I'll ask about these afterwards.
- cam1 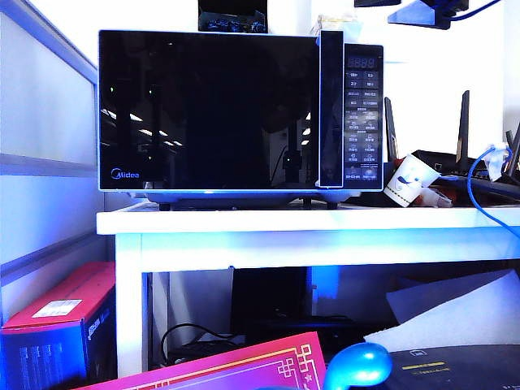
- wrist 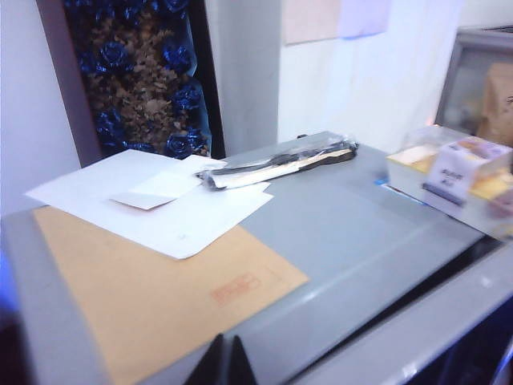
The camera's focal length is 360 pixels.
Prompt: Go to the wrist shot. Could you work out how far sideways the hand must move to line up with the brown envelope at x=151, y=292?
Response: Left: 0.071 meters.

